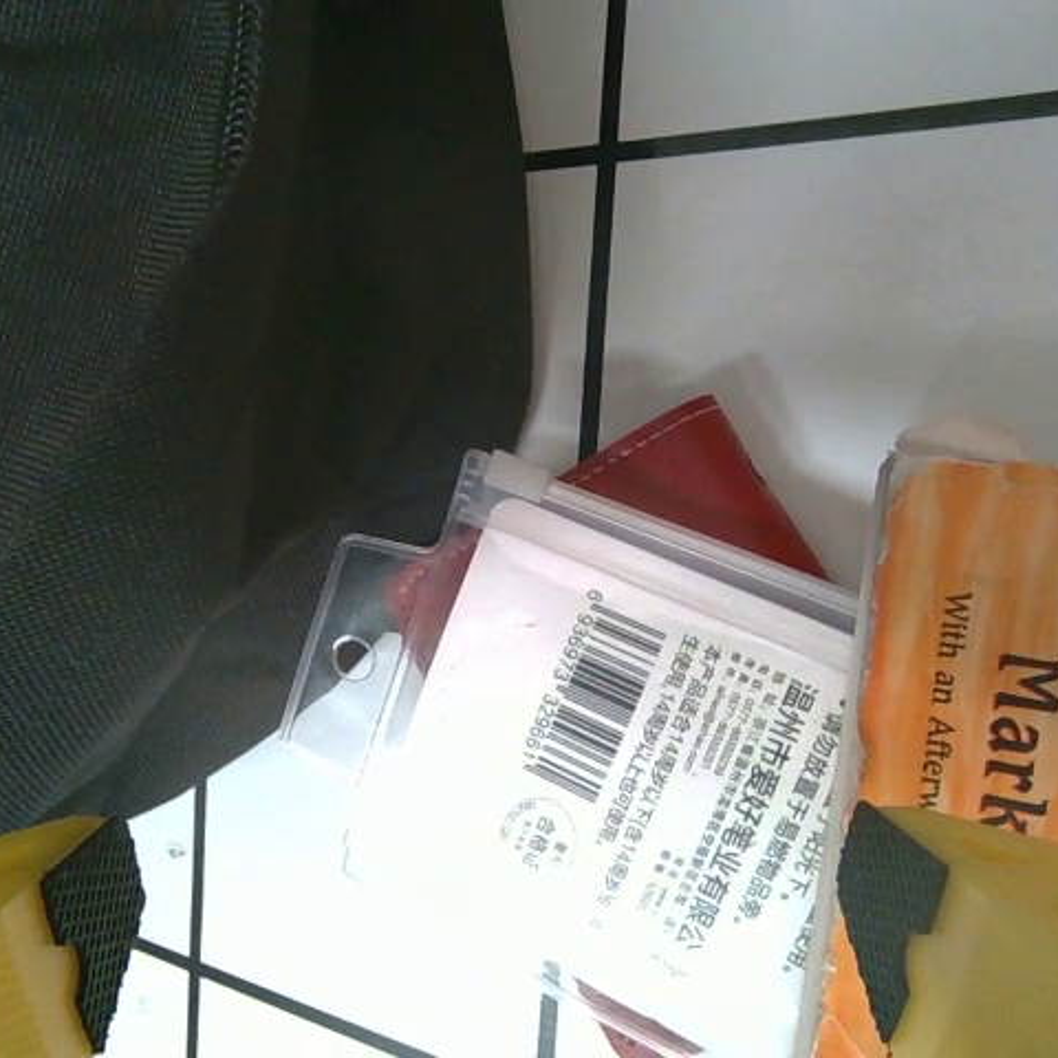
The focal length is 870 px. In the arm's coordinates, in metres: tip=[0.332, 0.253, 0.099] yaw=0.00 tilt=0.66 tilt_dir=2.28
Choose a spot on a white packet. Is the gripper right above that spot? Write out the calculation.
White packet: at (624, 772)
Going straight down, the gripper lands at: (656, 741)
Offset right in the image ≈ -0.005 m
Offset up in the image ≈ -0.006 m
Image right, in the arm's axes = (cos(yaw), sin(yaw)) = (cos(0.00), sin(0.00)) = (1.000, 0.000)
Image up, in the arm's axes = (-sin(yaw), cos(yaw)) = (0.000, 1.000)
Move = offset right × image right + offset up × image up = -0.005 × (1.000, 0.000) + (-0.006) × (0.000, 1.000) = (-0.005, -0.006) m
Target = tip + move = (0.332, 0.253) + (-0.005, -0.006) = (0.327, 0.247) m
Distance to move = √((-0.005)² + (-0.006)²) = 0.008 m
Lined up (within 0.02 m)? 0.008 < 0.02, so yes
